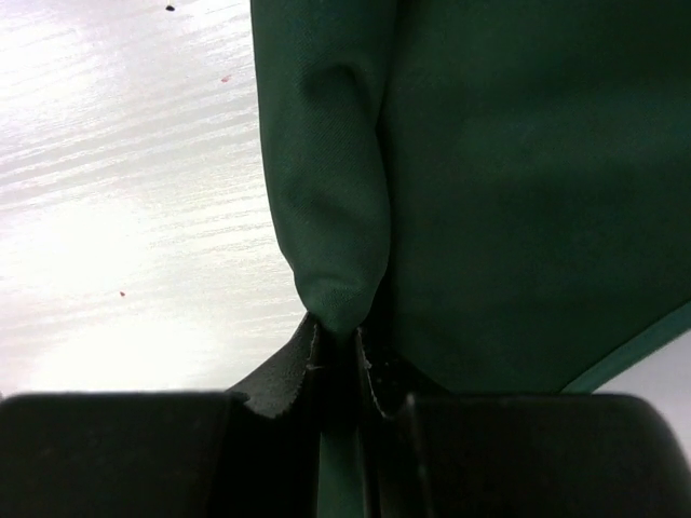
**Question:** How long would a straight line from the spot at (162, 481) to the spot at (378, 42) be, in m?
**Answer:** Around 0.113 m.

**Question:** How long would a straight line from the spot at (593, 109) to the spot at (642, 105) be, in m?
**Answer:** Around 0.013 m.

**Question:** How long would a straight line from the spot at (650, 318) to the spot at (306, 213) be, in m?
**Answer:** Around 0.118 m.

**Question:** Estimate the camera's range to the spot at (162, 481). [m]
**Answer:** The camera is 0.028 m from the spot at (162, 481).

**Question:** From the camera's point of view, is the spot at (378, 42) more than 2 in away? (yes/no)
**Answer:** Yes

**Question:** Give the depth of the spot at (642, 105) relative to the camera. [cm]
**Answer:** Maybe 11.8 cm.

